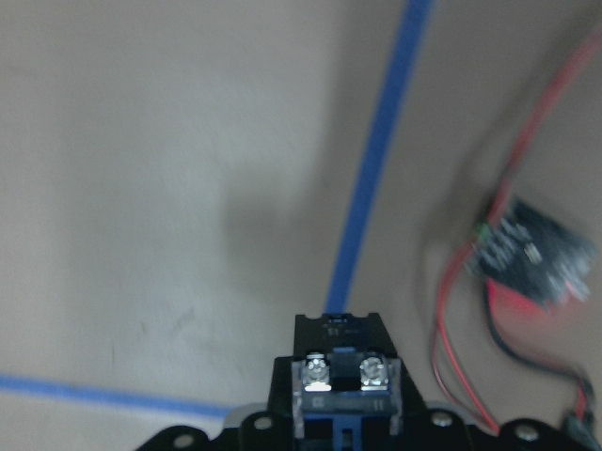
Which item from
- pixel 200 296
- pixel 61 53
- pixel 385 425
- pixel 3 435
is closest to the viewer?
pixel 385 425

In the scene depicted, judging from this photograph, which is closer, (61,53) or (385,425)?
(385,425)

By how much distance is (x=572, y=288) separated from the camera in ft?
0.644

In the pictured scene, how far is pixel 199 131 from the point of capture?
18.0cm

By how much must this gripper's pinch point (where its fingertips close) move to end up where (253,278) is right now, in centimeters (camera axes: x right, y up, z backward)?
(-3.6, 3.4, -4.1)

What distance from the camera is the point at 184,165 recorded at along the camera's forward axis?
7.25 inches

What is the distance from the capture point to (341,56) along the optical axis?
172 mm

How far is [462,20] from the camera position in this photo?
0.554 feet

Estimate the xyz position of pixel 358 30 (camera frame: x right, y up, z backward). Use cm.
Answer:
(2.1, 7.6, -16.9)

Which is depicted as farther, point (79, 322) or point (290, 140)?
point (79, 322)

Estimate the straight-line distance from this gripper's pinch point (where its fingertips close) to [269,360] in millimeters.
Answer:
63

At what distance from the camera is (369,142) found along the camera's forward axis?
0.601 feet

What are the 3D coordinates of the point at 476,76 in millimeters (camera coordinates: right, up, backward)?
(70, 61, -176)

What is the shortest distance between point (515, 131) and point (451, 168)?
0.030m

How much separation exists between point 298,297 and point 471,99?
0.114 m

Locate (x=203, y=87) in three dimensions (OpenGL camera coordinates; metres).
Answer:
(-0.040, 0.056, -0.175)

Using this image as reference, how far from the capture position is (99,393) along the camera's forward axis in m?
0.219

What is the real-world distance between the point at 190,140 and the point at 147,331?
0.094m

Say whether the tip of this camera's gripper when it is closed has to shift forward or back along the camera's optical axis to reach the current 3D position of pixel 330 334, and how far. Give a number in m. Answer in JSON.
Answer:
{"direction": "back", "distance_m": 0.030}

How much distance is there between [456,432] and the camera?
0.339 feet

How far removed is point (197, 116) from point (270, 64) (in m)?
0.036

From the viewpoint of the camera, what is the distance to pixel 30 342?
20.9cm

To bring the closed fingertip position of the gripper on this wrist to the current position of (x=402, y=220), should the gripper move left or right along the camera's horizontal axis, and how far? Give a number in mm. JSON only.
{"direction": "right", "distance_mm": 32}

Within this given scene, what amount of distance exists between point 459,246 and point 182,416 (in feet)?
0.532

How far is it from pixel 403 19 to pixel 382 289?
0.116 m

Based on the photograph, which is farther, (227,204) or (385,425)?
(227,204)

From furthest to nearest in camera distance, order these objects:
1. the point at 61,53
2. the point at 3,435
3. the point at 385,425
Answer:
the point at 3,435 → the point at 61,53 → the point at 385,425
